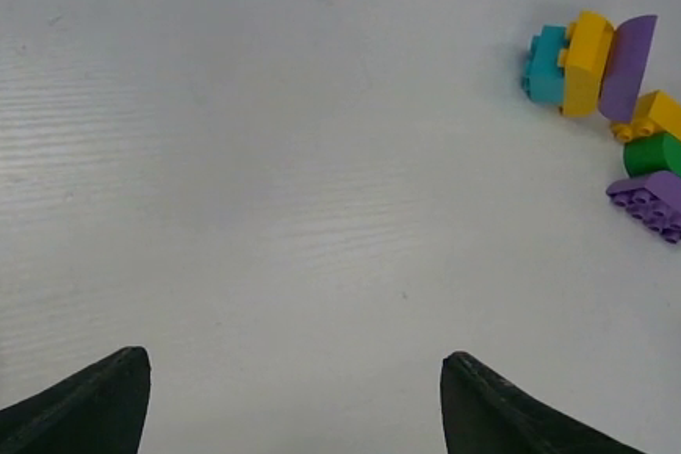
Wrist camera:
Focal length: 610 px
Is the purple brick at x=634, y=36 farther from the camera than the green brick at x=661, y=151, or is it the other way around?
The green brick, I'd say.
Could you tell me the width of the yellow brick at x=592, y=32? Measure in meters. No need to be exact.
I'd say 0.02 meters.
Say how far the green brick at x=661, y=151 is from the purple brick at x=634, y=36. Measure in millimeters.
They're about 80 millimeters apart.
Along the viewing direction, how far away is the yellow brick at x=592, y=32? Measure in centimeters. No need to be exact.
Around 32 centimeters.
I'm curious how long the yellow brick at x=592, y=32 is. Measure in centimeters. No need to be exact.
Probably 6 centimeters.
